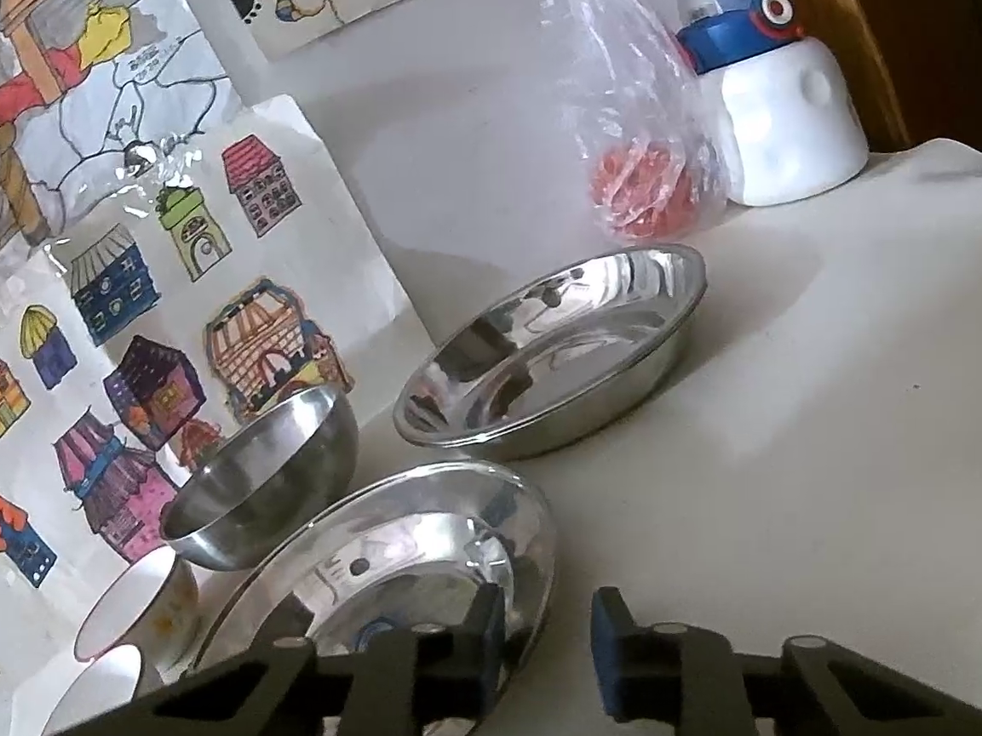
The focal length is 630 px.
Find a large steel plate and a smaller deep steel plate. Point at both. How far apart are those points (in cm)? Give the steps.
Large steel plate: pixel (412, 565), depth: about 21.5 cm
Smaller deep steel plate: pixel (557, 362), depth: about 31.6 cm
Gap across the image: about 9.9 cm
Depth gap = 31.6 - 21.5 = 10.1 cm
Straight-line distance = sqrt(gap across the image^2 + depth gap^2) = sqrt(9.9^2 + 10.1^2) = 14.1 cm
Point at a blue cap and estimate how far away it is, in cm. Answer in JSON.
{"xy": [726, 41], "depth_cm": 31.8}
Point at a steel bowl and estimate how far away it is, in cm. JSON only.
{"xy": [267, 488], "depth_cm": 26.5}
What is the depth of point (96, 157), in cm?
29.7
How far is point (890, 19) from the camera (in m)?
0.333
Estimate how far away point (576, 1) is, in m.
0.303
